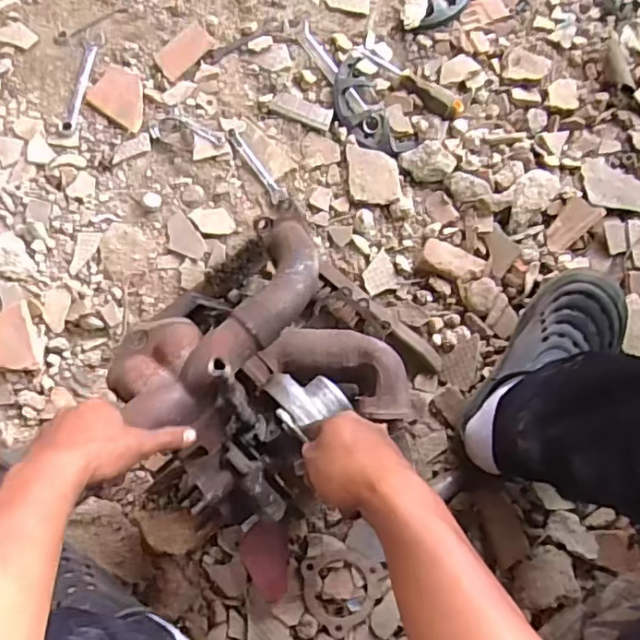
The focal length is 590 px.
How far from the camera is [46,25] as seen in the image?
83.3 centimetres

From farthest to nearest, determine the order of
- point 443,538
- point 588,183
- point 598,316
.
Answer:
point 588,183
point 598,316
point 443,538

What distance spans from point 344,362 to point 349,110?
1.162ft

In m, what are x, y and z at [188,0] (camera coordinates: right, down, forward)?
(-0.188, -0.458, 0.851)

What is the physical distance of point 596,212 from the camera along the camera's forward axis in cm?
76.0

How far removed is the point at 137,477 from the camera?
2.348ft

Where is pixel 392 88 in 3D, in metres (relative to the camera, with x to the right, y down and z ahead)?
(0.099, -0.316, 0.812)

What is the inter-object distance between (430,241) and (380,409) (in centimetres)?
25.0

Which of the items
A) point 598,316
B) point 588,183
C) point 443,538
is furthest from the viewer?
point 588,183

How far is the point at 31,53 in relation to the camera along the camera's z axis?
82.3 cm

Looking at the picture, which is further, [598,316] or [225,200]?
[225,200]

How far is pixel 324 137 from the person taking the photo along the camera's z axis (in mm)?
801

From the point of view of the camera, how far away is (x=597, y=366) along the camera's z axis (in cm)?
56.6

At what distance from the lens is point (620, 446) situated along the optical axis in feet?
1.528

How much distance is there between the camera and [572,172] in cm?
79.1

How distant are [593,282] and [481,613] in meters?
0.451

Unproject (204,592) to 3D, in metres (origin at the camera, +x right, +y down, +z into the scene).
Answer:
(-0.135, 0.317, 0.690)

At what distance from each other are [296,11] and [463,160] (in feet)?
1.047

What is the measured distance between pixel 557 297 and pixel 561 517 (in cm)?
26.4

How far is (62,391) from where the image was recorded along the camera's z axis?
2.422 ft

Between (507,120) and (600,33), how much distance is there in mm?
186

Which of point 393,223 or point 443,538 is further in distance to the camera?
point 393,223

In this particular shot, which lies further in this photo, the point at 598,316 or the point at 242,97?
the point at 242,97
